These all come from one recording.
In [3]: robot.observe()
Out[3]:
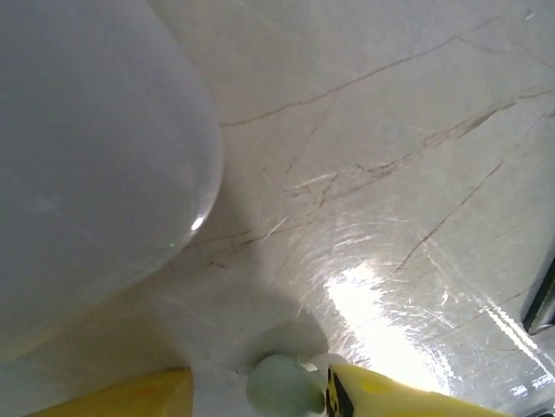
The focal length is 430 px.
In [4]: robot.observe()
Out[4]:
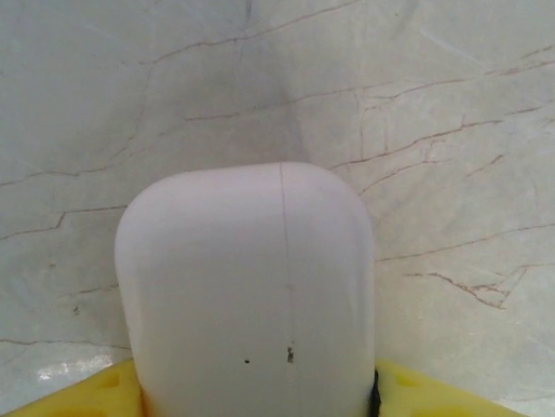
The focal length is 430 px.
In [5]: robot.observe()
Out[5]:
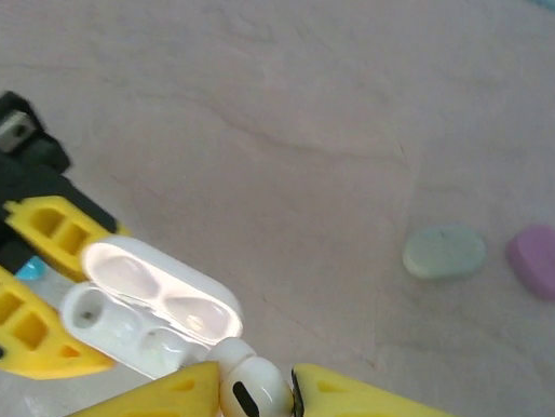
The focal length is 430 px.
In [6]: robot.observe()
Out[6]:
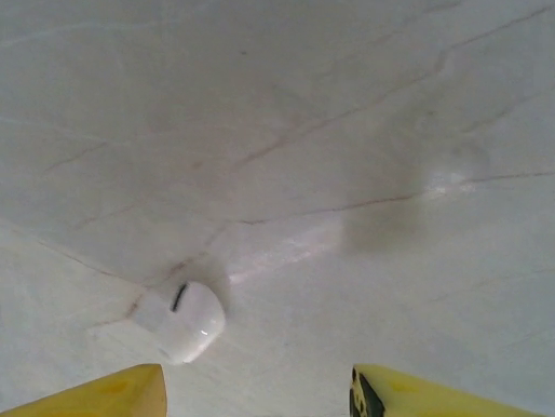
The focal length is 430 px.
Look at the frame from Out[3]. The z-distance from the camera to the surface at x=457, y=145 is 7.6 cm.
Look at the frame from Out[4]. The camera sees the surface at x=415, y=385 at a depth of 7.8 cm.
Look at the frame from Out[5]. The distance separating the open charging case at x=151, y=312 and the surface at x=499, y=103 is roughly 41.1 cm.
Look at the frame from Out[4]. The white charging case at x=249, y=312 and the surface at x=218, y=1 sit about 5.4 cm from each other.
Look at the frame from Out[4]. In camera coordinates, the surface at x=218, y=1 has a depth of 7.5 cm.
